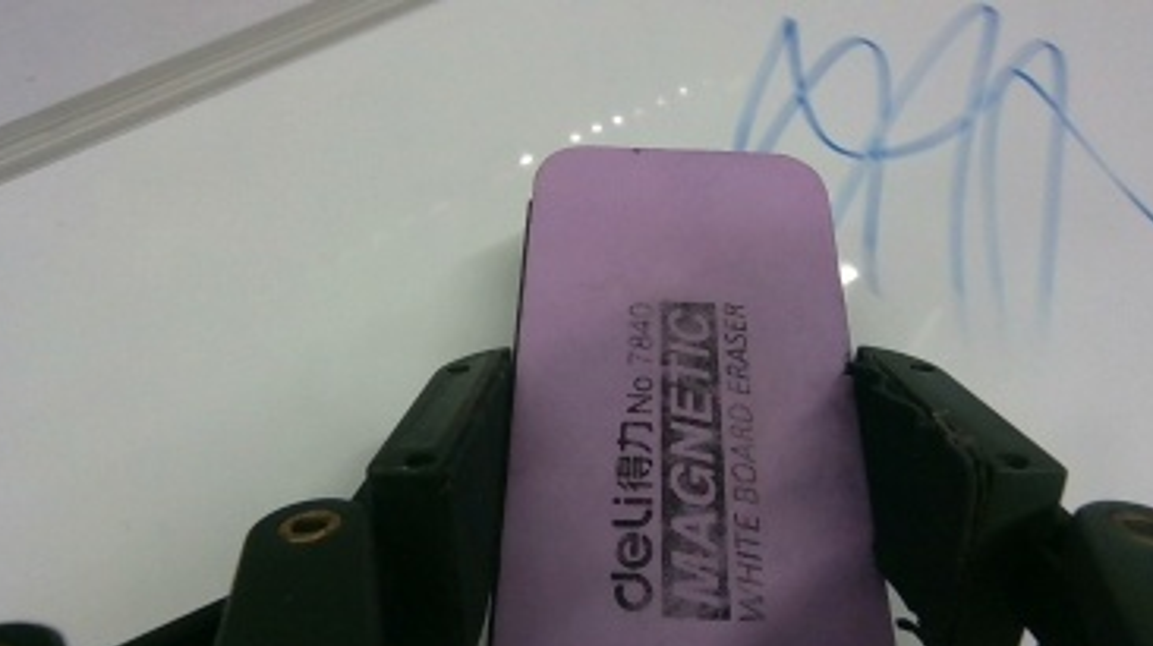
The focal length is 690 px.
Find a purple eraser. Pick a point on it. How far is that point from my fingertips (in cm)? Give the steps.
Where the fingertips would meet: at (675, 424), depth ≈ 11.4 cm
Purple eraser: at (694, 638), depth ≈ 7.6 cm
Ahead = object depth - fingertip depth = 7.6 - 11.4 = -3.8 cm
Right of the fingertips ≈ -0.1 cm
Down from the fingertips ≈ 2.1 cm
Distance = sqrt(ahead^2 + right^2 + down^2) = sqrt((-3.8)^2 + (-0.1)^2 + 2.1^2) = 4.3 cm
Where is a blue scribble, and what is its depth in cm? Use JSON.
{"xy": [981, 83], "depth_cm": 16.5}
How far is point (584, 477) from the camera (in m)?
0.08
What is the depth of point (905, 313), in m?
0.14
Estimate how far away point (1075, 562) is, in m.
0.06
